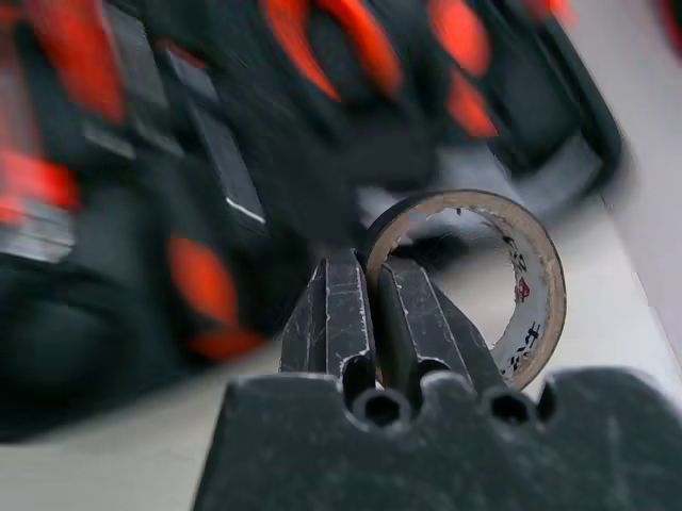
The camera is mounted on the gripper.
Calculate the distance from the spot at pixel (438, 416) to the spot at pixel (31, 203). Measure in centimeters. Around 19cm.
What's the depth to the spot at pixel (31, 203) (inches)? Around 7in.
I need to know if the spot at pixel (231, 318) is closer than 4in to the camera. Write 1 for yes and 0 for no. 0
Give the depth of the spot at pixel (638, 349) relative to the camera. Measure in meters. Around 0.19m.
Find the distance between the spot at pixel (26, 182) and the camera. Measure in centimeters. Around 17cm.
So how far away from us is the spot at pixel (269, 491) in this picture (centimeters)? Around 4cm.
